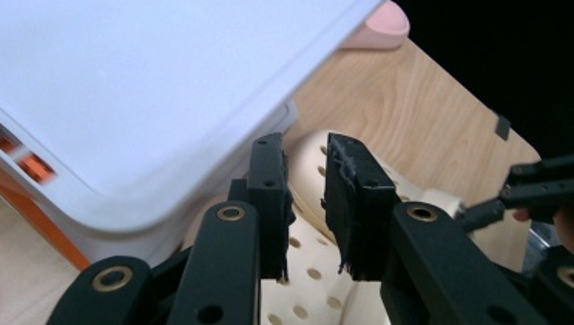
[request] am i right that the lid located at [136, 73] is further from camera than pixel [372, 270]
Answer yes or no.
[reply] Yes.
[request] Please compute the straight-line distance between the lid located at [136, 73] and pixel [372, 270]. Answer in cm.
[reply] 10.3 cm.
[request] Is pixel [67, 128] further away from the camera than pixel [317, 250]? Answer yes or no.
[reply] No.
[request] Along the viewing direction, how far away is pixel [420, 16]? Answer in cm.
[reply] 54.5 cm.
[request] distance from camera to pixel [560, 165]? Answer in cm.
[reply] 25.2 cm.
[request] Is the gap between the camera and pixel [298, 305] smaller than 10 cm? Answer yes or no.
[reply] No.
